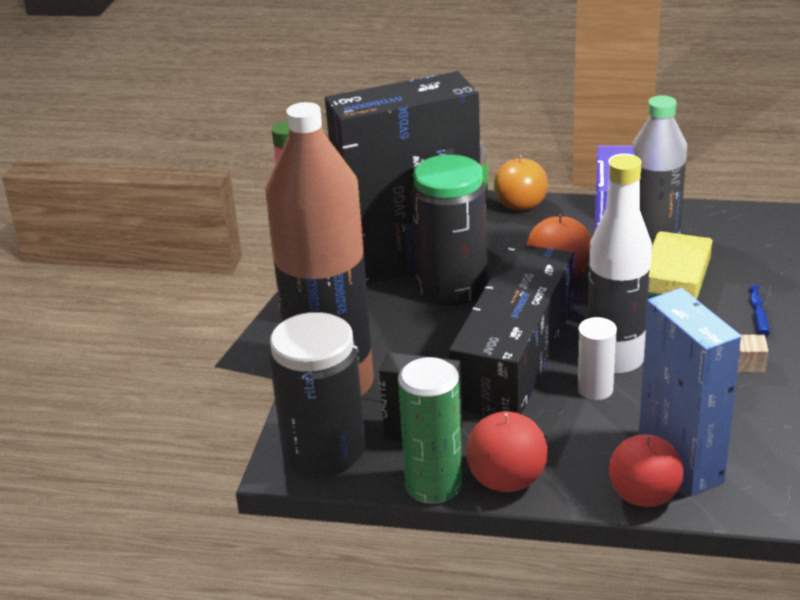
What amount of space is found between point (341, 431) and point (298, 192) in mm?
226

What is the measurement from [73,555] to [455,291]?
3.400 feet

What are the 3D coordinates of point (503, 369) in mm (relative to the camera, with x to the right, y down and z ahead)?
(100, 67, 1252)

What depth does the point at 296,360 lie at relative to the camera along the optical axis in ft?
3.80

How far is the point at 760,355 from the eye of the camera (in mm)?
1316

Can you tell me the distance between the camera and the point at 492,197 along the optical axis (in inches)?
65.22

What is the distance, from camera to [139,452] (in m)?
2.37

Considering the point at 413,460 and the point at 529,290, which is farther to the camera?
the point at 529,290

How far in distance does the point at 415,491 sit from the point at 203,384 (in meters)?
1.40

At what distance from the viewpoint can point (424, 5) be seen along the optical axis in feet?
13.48

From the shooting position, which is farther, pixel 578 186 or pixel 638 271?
pixel 578 186

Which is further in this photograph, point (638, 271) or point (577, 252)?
point (577, 252)

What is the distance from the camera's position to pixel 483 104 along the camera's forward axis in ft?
11.46

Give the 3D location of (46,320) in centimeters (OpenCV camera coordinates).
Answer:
(-75.0, 4.4, 274.3)

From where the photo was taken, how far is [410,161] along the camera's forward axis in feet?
4.70

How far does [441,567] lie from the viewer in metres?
2.09

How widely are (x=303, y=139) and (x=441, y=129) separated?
0.28 metres
